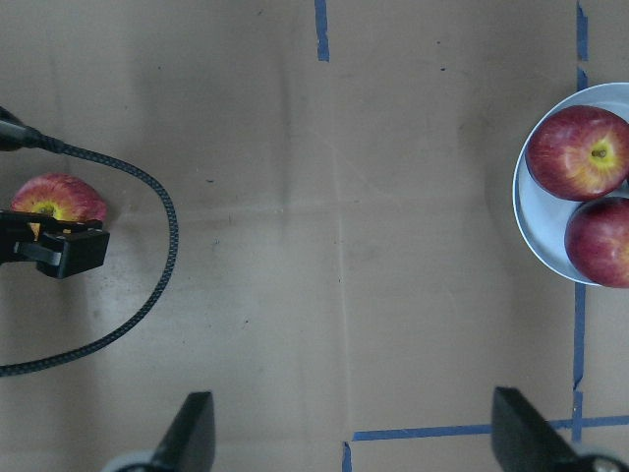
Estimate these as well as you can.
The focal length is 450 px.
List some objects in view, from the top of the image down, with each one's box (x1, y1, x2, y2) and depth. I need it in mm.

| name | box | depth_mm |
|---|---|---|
| blue tape | [314, 0, 329, 62] | 414 |
| blue tape | [576, 2, 589, 61] | 410 |
| blue tape | [577, 67, 589, 91] | 417 |
| white bowl | [512, 83, 629, 285] | 427 |
| red apple | [526, 105, 629, 202] | 359 |
| red apple | [564, 197, 629, 288] | 383 |
| blue tape | [573, 282, 586, 390] | 444 |
| blue tape | [571, 390, 584, 443] | 462 |
| blue tape | [583, 415, 629, 428] | 462 |
| blue tape | [353, 425, 490, 442] | 465 |

